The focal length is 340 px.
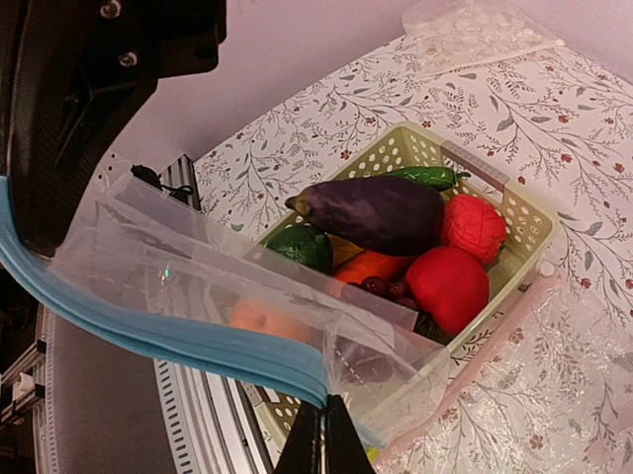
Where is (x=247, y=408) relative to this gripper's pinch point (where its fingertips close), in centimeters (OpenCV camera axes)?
(-8.0, 14.2, 24.6)

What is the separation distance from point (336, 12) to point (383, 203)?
0.51 m

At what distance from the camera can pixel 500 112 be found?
41.0 centimetres

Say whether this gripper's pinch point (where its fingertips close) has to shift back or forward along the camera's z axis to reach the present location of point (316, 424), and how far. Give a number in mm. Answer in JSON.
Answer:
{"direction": "back", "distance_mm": 18}

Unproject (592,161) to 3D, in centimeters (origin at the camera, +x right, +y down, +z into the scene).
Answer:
(34.0, -9.1, 31.5)

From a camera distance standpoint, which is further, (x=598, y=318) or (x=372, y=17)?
(x=372, y=17)

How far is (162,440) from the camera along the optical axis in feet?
1.16

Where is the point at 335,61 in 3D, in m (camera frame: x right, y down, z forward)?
(0.038, -0.371, 0.656)

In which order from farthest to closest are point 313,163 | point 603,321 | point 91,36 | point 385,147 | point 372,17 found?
point 372,17 > point 313,163 > point 385,147 > point 603,321 > point 91,36

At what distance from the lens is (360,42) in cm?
64.0

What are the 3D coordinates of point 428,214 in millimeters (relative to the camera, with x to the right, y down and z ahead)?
(95, -17, 279)

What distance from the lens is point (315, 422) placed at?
0.250 ft

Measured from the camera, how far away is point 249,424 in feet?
1.08

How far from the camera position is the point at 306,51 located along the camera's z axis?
0.62 meters

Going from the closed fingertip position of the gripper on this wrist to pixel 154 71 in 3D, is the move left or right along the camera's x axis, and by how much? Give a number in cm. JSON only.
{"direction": "left", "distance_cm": 5.9}

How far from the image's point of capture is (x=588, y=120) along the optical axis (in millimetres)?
341

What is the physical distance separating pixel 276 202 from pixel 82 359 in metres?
0.47

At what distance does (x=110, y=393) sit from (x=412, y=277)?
49.0cm

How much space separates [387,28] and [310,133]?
1.129 ft

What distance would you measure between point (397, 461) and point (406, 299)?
6.17 inches

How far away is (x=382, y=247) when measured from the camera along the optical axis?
0.29m

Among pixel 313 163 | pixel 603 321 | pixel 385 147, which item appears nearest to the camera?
pixel 603 321

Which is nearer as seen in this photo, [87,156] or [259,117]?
[87,156]

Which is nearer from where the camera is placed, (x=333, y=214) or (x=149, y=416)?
(x=333, y=214)

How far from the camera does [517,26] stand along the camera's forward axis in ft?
1.47

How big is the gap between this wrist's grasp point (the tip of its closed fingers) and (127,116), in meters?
0.11

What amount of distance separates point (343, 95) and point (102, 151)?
0.54 m
